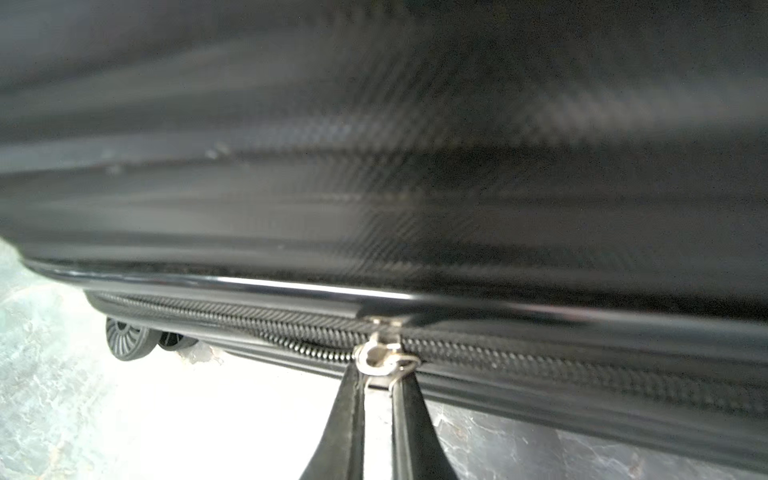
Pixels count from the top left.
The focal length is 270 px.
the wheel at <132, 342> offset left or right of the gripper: 18.7 cm left
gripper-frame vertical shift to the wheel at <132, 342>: 7.2 cm down
